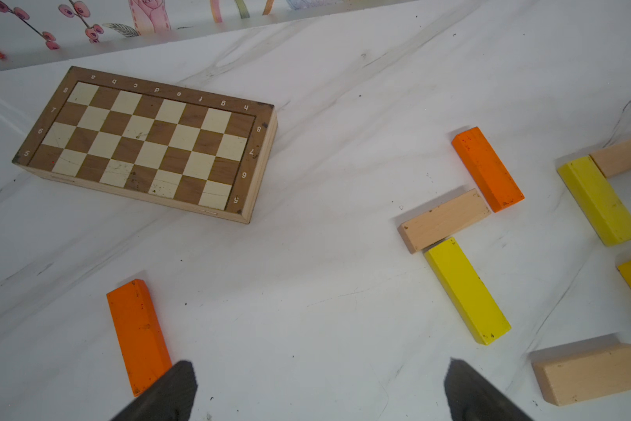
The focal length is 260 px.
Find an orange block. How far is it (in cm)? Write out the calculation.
Position in the image: (499, 188)
Opposite edges: (464, 132), (509, 205)
Apparent span = sqrt((509 - 464)^2 + (205 - 132)^2) = 86 px
Real span ≈ 8.7 cm
Distance from the camera = focal length * real span / apparent span = 260 * 8.7 / 86 = 26.3 cm
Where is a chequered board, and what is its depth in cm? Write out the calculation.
Position in the image: (125, 139)
Opposite edges: (50, 115), (254, 160)
Apparent span = sqrt((254 - 50)^2 + (160 - 115)^2) = 209 px
Real span ≈ 22.5 cm
Distance from the camera = focal length * real span / apparent span = 260 * 22.5 / 209 = 28.0 cm
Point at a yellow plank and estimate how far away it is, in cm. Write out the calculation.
Position in the image: (475, 304)
Opposite edges: (452, 301), (482, 282)
Apparent span = sqrt((482 - 452)^2 + (301 - 282)^2) = 36 px
Real span ≈ 3.2 cm
Distance from the camera = focal length * real span / apparent span = 260 * 3.2 / 36 = 23.1 cm
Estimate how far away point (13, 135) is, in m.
0.305
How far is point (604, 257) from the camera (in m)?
0.265
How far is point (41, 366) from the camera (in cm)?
23.5
